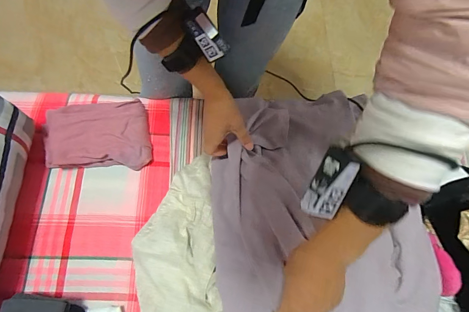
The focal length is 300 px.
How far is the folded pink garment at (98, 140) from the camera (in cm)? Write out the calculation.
Edge pixels: (44, 141), (150, 134)
Real span ≈ 22.7 cm
Span in the image = sqrt((150 - 44)^2 + (141 - 134)^2) = 106 px
Distance from the camera = focal length * real span / span in the image = 300 * 22.7 / 106 = 64.2 cm
